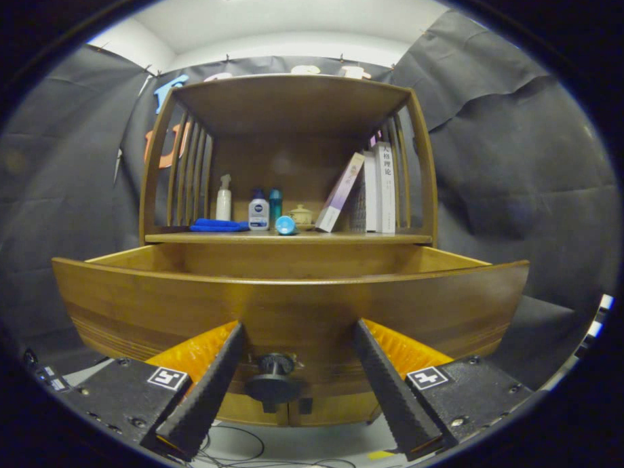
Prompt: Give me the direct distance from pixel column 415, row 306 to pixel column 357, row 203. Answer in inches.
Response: 19.6 in

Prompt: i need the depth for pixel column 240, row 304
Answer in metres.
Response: 0.130 m

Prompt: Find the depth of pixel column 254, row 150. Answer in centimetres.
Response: 65.4 cm

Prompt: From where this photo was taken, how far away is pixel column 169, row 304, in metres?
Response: 0.125 m

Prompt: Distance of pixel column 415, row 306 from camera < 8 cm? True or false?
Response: false

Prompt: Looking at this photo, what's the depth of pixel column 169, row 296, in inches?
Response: 4.9 in

